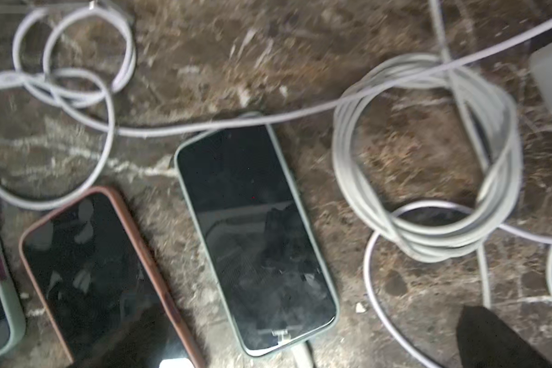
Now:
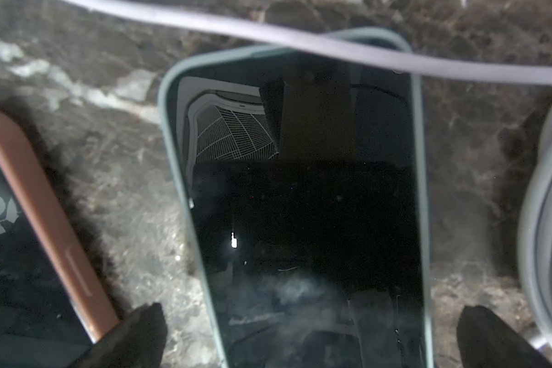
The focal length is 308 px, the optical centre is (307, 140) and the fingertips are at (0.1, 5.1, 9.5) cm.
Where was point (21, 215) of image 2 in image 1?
[124, 232]
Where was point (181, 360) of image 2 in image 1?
[198, 302]
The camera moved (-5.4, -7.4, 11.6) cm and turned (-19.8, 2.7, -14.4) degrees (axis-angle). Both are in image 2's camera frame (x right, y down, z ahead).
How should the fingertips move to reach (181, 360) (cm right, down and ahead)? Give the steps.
In image 1: (198, 302)
Lens distortion: small
Corrected for the turn = (198, 302) rotated by (19.8, -2.7, 14.4) degrees = (171, 155)
Shift in y = 155 - 360 = -205 px
Pixels from centre = 155 - 140 = 15 px
Depth = (focal length * move down - pixels from centre * move ahead) / shift = (308 * (-7.4) - 15 * 11.6) / (-205) = (-2279.2 - 174) / (-205) = -2453.2 / (-205) = 12.0 cm
Right of the camera: about -4.9 cm
Down from the camera: about 8.0 cm
From the fingertips = (right, down, depth) - fingertips = (-4.9, 8.0, 12.0) - (0.1, 5.1, 9.5) = (-5.0, 2.9, 2.5) cm
Between the fingers? no
